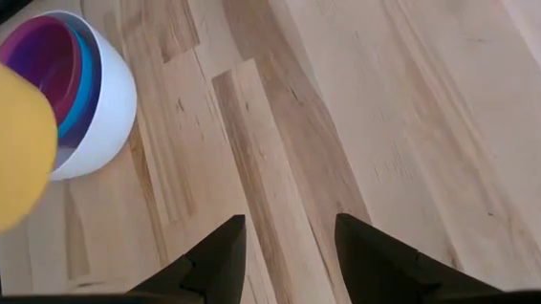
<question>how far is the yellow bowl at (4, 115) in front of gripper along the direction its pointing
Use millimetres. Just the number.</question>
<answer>50</answer>
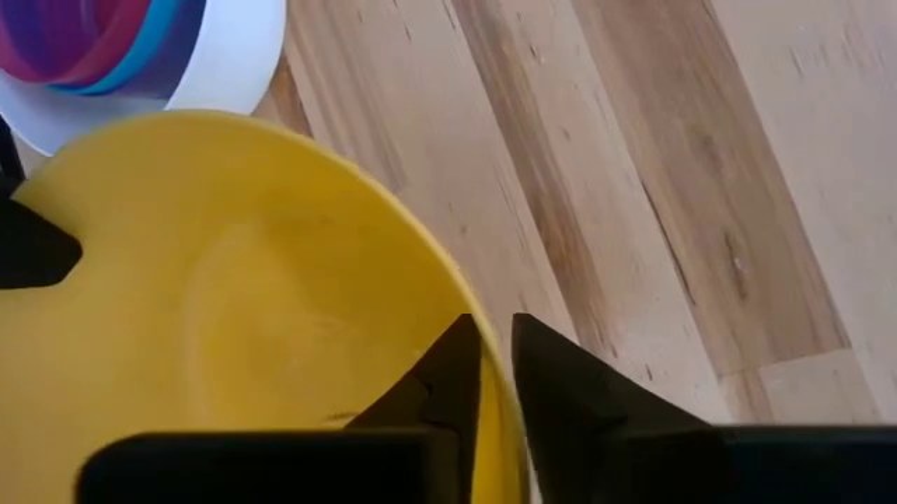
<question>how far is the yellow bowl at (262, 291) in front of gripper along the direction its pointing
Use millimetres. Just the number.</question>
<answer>26</answer>
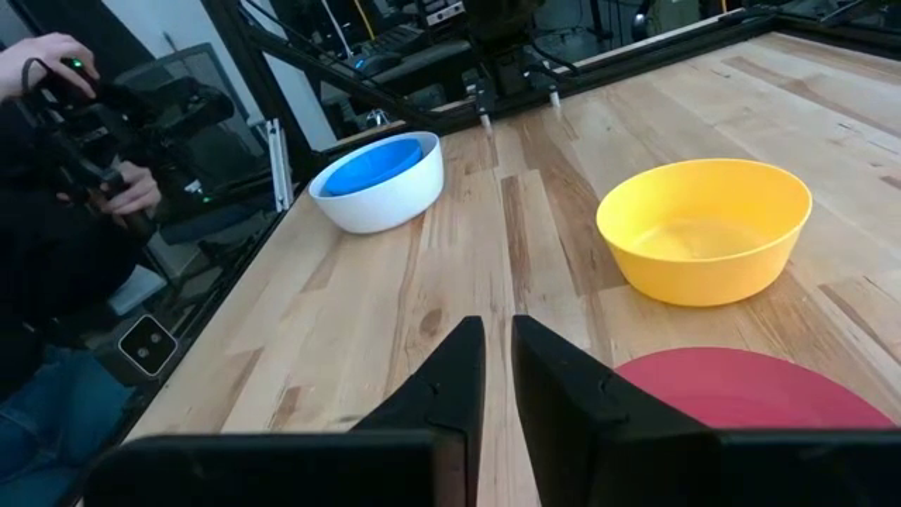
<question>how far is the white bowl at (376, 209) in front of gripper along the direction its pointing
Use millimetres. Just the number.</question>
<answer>377</answer>
